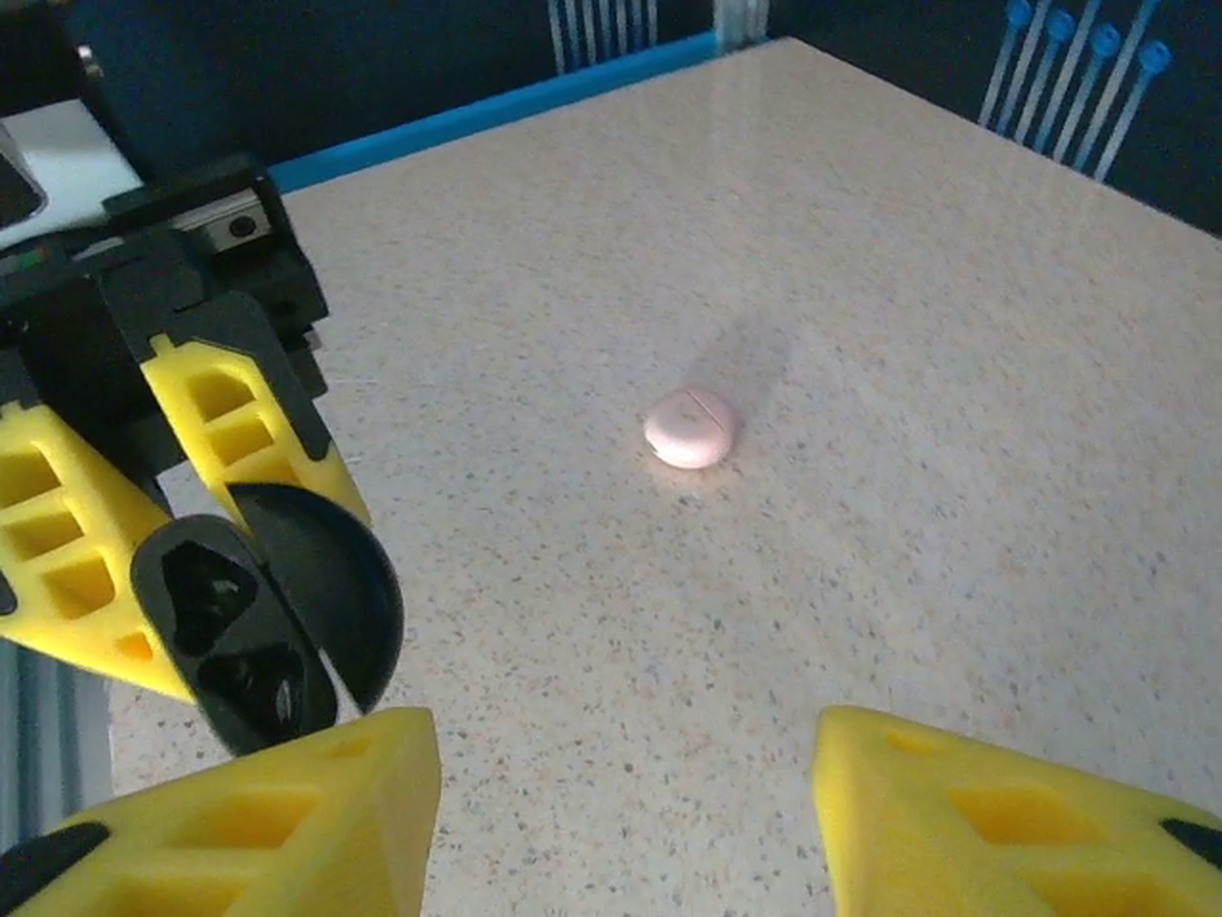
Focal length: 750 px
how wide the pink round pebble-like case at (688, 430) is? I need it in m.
0.047
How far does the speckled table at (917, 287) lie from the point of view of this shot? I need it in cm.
48.4
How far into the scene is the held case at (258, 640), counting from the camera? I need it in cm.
13.1
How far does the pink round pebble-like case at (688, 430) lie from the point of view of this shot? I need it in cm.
38.8
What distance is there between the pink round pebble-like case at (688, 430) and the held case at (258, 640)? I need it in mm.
281
